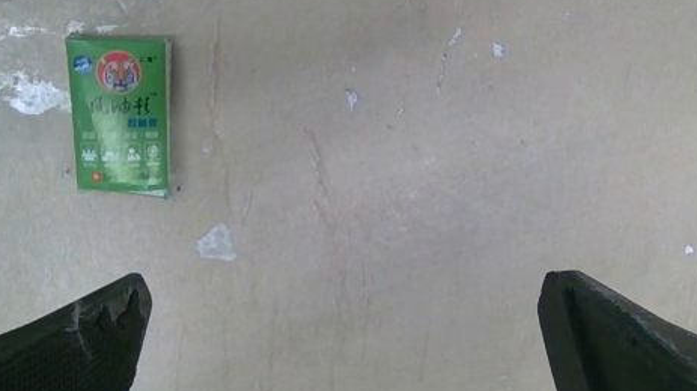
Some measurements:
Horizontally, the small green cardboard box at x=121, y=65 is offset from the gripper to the left.
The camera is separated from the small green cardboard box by twenty-three centimetres.
